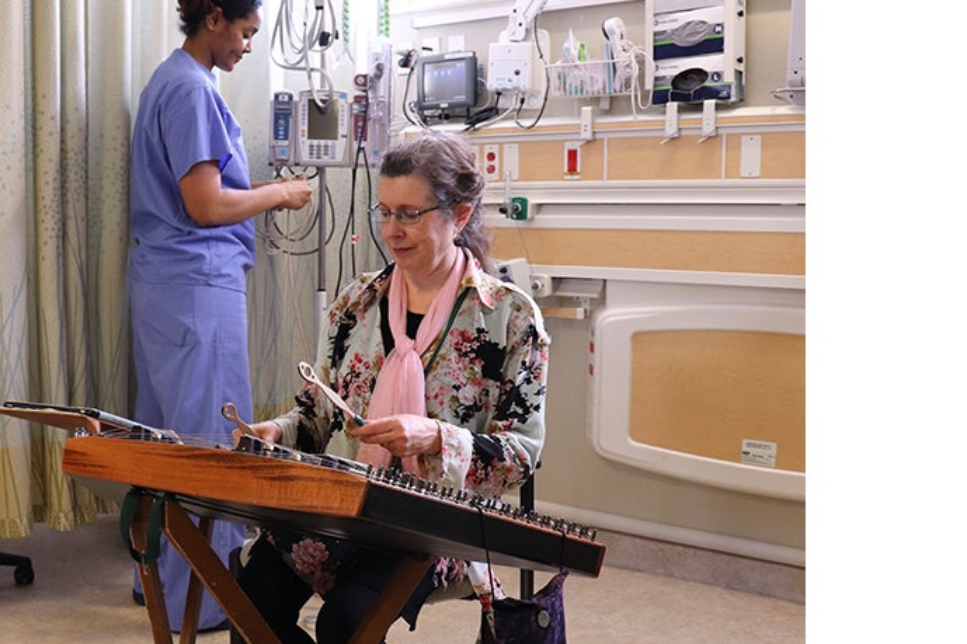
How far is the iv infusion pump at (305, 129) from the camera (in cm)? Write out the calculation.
Opposite edges: (270, 127), (352, 127)
Actual size ≈ 24.1 cm
Size in pixels = 352 − 270 = 82 px
Focal length ≈ 1210 px
Distance from the camera = focal length × actual size / size in pixels = 1210 × 24.1 / 82 = 355.6 cm
